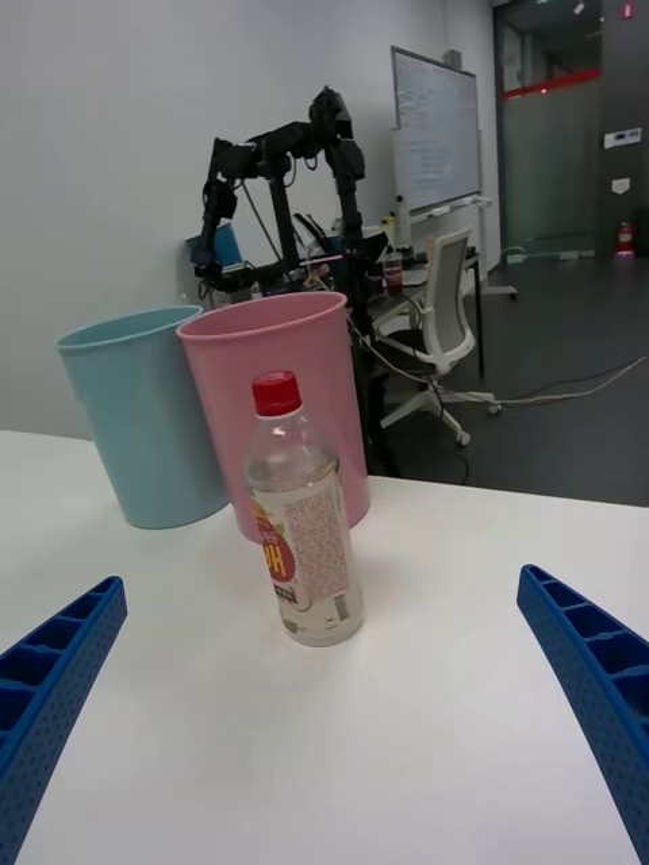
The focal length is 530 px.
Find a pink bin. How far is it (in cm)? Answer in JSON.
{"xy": [314, 365], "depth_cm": 45.8}
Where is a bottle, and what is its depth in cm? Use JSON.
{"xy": [302, 519], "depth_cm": 36.1}
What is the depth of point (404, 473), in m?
2.28
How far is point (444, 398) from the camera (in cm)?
273.7
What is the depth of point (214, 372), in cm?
46.1
